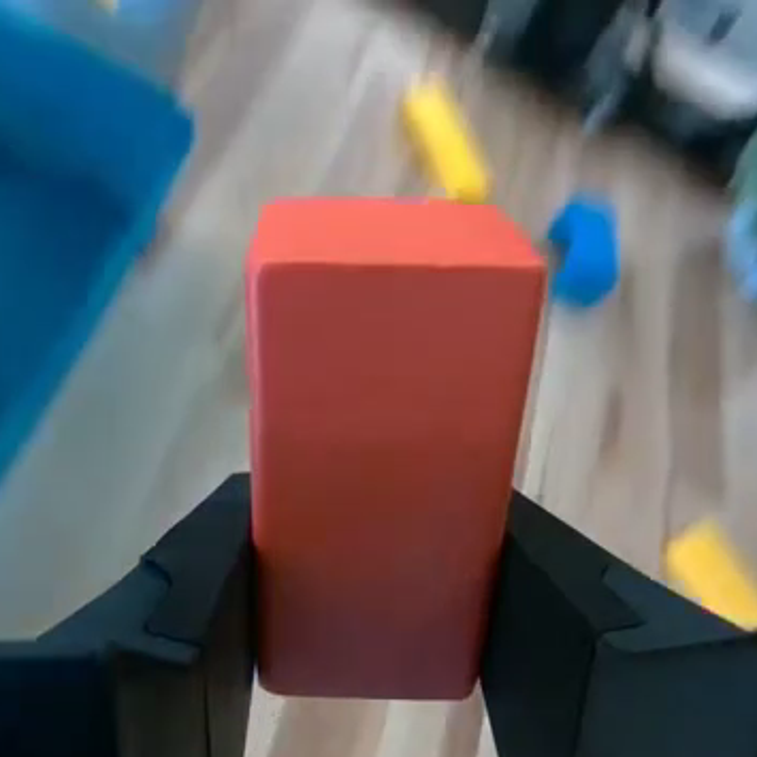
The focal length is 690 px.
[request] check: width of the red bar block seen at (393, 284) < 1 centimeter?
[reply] no
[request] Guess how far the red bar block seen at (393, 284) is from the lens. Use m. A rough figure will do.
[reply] approximately 0.07 meters
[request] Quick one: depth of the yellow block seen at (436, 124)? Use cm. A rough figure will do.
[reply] approximately 46 centimeters
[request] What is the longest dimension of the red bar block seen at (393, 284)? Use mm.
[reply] approximately 66 millimeters
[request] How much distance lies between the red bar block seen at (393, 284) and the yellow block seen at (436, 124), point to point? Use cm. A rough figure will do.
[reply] approximately 43 centimeters
